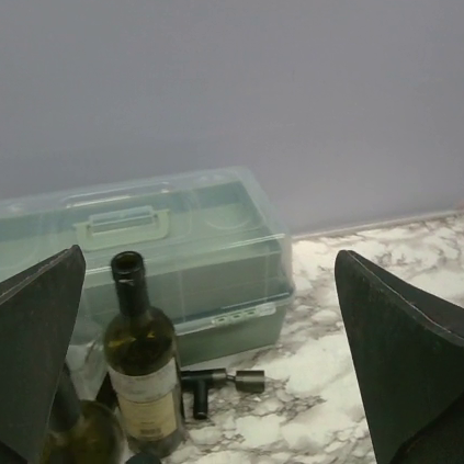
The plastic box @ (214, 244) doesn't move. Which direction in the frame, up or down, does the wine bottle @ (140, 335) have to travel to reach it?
up
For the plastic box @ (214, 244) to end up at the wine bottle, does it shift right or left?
left
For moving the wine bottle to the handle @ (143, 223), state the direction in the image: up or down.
up
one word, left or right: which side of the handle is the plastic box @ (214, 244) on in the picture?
right
